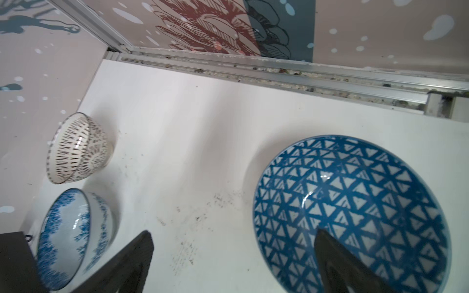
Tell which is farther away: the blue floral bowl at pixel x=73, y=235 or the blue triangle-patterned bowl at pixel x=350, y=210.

The blue floral bowl.

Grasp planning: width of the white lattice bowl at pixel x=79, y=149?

119mm.

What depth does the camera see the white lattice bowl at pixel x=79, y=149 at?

316mm.

